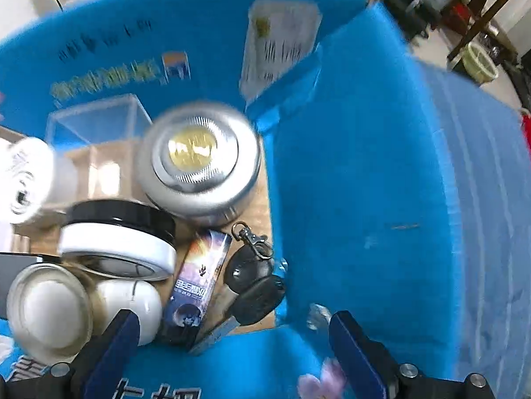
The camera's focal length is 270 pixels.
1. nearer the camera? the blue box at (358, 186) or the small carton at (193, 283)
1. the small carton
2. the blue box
2.
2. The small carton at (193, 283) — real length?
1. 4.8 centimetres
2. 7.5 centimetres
2.
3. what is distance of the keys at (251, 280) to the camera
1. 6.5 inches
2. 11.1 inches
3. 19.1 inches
1.
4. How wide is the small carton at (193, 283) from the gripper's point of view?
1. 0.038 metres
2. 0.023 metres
2.
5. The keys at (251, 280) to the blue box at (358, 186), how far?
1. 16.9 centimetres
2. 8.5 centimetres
2.
